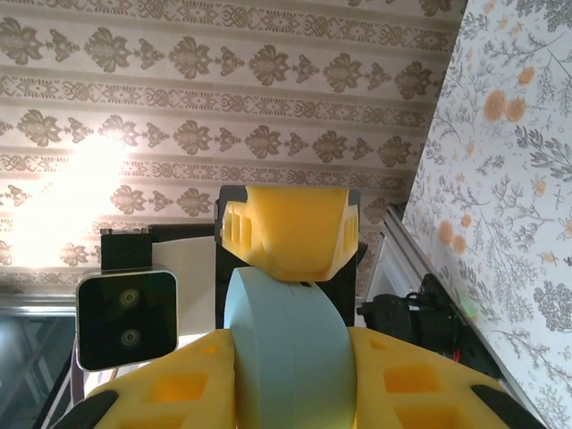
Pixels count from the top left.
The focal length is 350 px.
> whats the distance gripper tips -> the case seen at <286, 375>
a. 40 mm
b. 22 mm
b
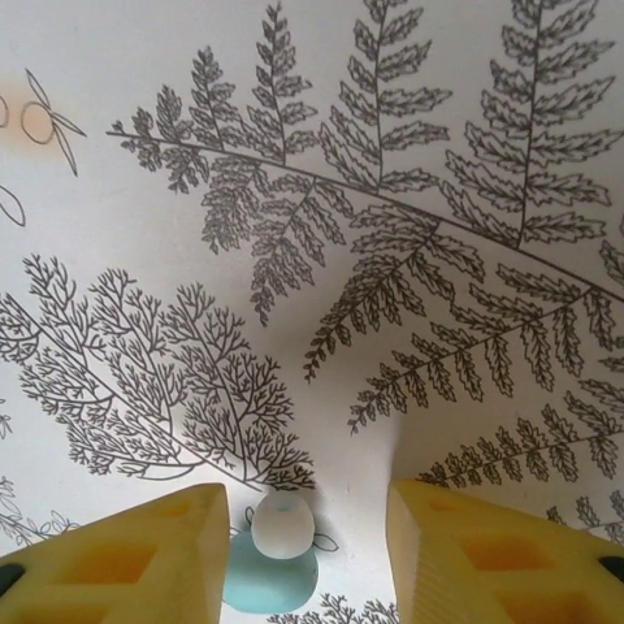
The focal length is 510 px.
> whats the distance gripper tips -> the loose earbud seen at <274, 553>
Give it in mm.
12 mm
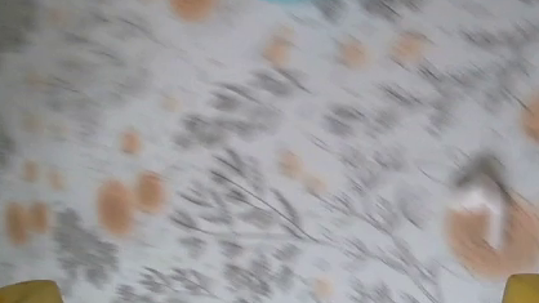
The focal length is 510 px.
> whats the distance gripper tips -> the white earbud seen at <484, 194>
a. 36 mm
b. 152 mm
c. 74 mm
b
